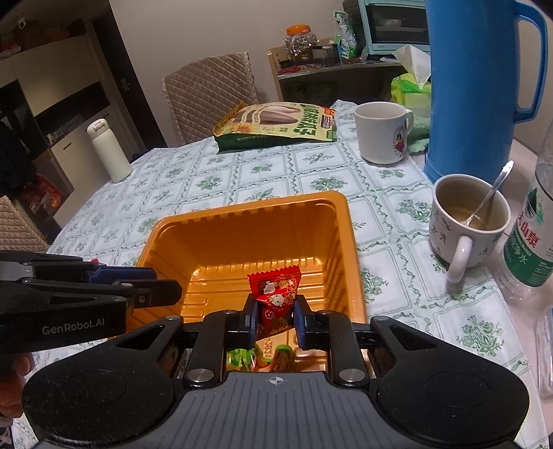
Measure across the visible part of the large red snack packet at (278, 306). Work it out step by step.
True size ≈ 3.4 cm
Edges: (273, 270), (282, 332)
Size in pixels = sqrt((282 - 273)^2 + (332 - 270)^2) = 63 px
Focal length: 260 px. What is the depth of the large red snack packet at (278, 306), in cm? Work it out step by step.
Depth = focal length * true size / size in pixels = 260 * 3.4 / 63 = 14.0 cm
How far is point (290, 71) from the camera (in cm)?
84.6
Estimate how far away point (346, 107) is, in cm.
56.4
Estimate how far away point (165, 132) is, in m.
1.37
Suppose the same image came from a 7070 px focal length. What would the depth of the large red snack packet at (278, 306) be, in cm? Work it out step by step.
Depth = focal length * true size / size in pixels = 7070 * 3.4 / 63 = 381.6 cm
